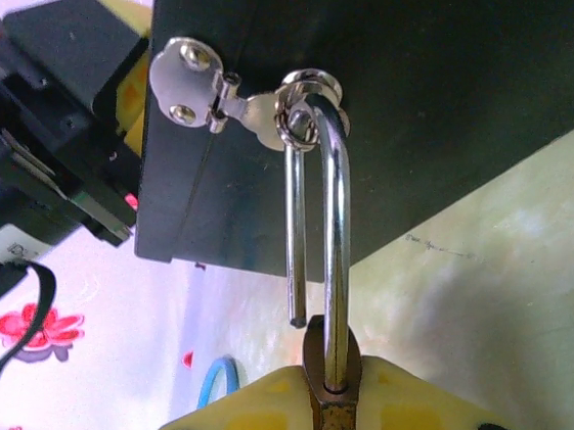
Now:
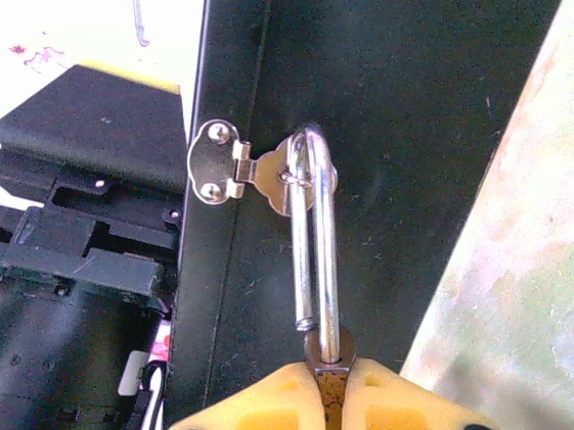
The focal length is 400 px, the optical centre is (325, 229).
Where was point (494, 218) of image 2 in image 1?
out of view
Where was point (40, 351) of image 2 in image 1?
out of view
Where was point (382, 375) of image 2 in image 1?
on the gripper
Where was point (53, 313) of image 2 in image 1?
out of view
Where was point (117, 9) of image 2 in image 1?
out of view
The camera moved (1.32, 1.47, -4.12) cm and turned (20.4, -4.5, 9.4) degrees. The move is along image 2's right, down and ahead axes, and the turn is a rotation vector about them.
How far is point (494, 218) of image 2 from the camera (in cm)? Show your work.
Same point in image 1: out of view, so can't triangulate
Estimated depth ≈ 11.3 cm
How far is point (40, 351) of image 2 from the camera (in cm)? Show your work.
Same point in image 1: out of view, so can't triangulate
Estimated depth ≈ 11.9 cm
